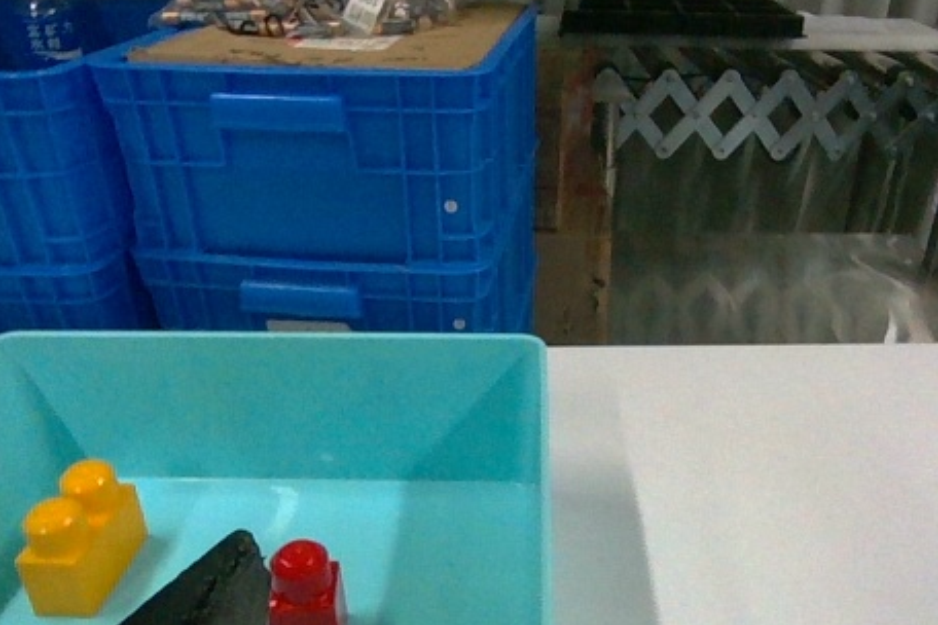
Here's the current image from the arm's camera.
Input: how much do we shift the wrist sideways to center the fingers on the small red plastic block
(A) 11.0cm left
(B) 11.0cm right
Output: A
Input: I need to center on the blue box at pixel column 393, row 451. Shift left or right?
(A) right
(B) left
Output: B
Input: In the wrist cam, what up/down offset separates the end effector's pointing axis from the small red plastic block?
(A) 21.4cm down
(B) 21.4cm up
Output: A
Input: distance from camera to the small red plastic block?
(A) 61.9cm
(B) 36.8cm
(C) 103.9cm
Output: B
Input: After a 80cm push forward along its pointing axis, is the end effector still shy of the blue box at pixel column 393, row 451?
(A) No
(B) Yes
Output: A
